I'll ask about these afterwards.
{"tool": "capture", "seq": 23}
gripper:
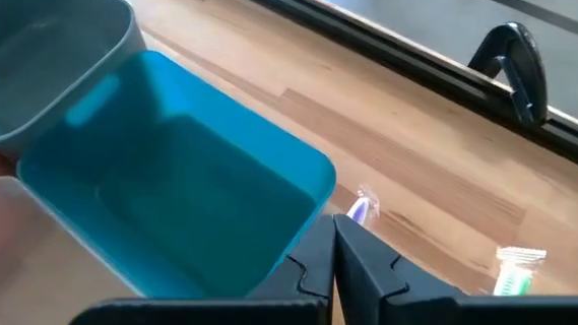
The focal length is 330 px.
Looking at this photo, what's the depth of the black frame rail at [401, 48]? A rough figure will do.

Roughly 31 centimetres from the viewpoint.

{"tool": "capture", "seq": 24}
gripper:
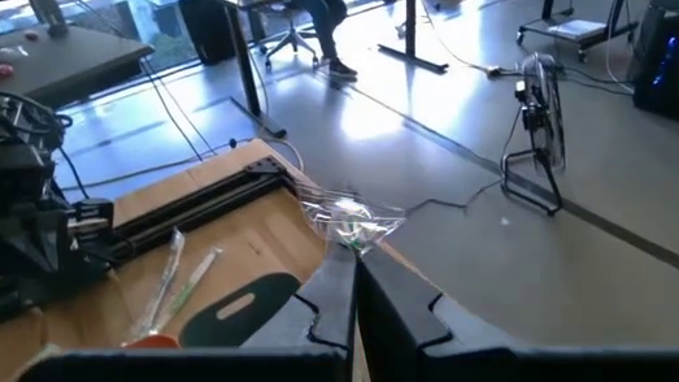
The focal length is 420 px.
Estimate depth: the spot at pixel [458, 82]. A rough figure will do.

The depth is 293 centimetres.

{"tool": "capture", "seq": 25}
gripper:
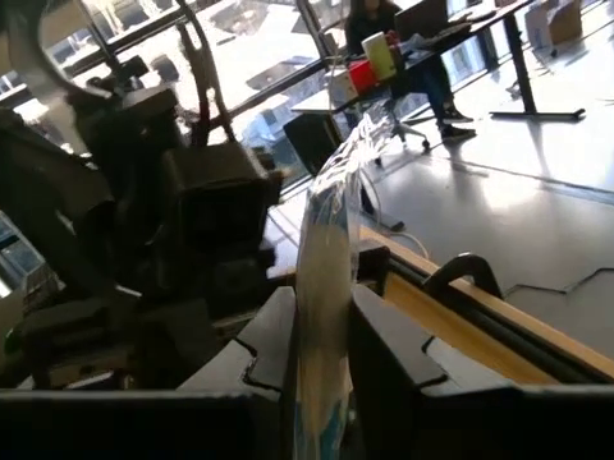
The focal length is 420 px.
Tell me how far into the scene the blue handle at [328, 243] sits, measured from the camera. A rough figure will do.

Estimated at 10 centimetres.

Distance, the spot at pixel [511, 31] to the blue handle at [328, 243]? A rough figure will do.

Roughly 317 centimetres.

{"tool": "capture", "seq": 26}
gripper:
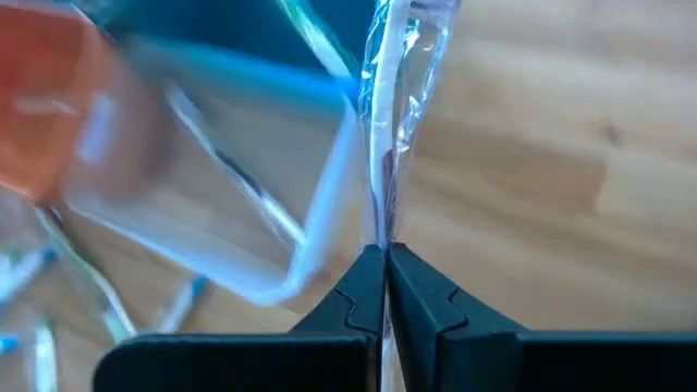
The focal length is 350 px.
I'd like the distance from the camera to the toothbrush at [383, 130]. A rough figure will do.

It's about 10 centimetres away.

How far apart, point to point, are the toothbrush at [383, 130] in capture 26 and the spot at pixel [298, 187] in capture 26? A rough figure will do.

approx 18 centimetres

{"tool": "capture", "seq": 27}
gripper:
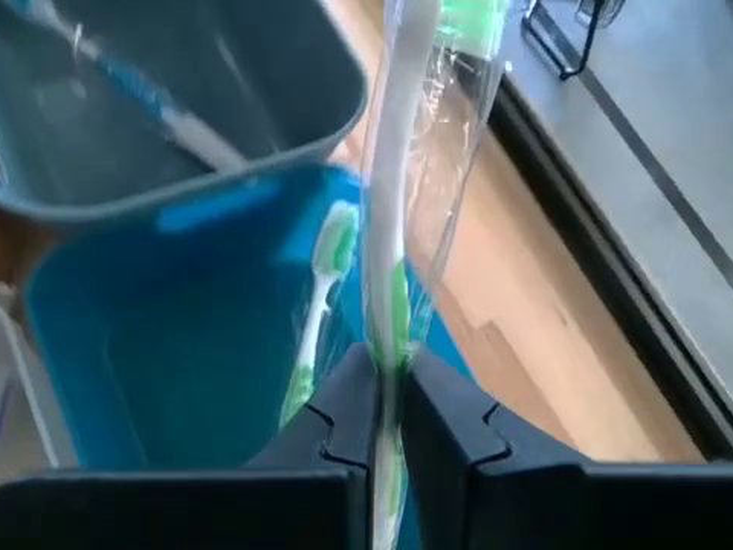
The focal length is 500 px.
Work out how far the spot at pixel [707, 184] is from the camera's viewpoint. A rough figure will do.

Roughly 165 centimetres.

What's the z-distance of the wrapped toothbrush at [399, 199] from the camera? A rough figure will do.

The wrapped toothbrush at [399, 199] sits about 9 centimetres away.

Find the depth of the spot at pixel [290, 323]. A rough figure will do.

About 23 centimetres from the camera.

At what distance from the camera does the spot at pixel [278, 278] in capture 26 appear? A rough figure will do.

26 centimetres, roughly.

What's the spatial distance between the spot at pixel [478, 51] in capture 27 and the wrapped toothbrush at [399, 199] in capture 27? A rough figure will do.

Around 3 centimetres, point to point.

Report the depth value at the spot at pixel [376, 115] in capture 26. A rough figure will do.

Maybe 10 centimetres.

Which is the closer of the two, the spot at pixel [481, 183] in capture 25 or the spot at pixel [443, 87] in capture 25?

The spot at pixel [481, 183] in capture 25, I think.

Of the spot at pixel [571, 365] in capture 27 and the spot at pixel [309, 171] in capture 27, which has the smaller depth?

Going with the spot at pixel [309, 171] in capture 27.

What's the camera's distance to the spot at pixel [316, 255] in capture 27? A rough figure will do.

I'd estimate 19 centimetres.

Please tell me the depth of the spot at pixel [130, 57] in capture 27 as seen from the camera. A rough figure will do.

Somewhere near 26 centimetres.

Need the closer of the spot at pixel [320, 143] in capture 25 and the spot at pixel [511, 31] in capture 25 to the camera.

The spot at pixel [511, 31] in capture 25 is nearer the lens.

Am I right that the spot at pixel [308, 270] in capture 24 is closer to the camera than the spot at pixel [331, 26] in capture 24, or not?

yes

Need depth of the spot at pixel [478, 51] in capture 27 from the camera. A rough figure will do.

It's roughly 8 centimetres from the lens.

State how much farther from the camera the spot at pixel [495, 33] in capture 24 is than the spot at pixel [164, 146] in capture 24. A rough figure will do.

90 centimetres farther.

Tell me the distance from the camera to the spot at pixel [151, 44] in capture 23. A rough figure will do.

35 centimetres.

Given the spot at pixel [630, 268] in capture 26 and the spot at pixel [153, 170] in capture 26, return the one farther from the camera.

Farther: the spot at pixel [153, 170] in capture 26

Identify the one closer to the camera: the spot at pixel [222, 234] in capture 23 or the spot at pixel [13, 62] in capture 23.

The spot at pixel [222, 234] in capture 23, by the look of it.

